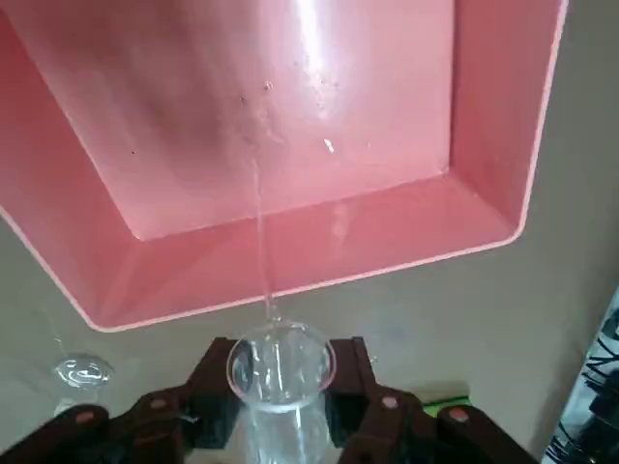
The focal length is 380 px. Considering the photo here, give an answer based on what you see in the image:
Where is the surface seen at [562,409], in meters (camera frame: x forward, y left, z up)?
(0.669, -0.451, -0.313)

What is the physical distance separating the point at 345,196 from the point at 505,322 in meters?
0.31

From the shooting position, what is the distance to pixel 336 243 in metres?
0.30

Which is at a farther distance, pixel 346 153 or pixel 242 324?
pixel 242 324

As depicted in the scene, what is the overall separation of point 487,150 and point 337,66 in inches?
5.14

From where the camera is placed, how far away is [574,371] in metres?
0.60

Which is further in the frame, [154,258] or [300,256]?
[154,258]

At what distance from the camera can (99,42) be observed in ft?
0.82

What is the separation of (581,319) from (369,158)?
422mm

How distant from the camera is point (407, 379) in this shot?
0.55 meters

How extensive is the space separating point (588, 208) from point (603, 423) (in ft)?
1.75

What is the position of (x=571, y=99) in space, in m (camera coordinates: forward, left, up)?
(0.327, -0.228, 0.121)

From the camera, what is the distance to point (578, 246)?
435 mm

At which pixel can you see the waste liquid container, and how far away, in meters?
(290, 174), 0.328 meters

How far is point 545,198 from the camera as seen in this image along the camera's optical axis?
38.7 centimetres

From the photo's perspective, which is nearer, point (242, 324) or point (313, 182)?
point (313, 182)

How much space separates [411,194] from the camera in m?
0.34

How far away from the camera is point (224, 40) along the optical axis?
0.858 feet
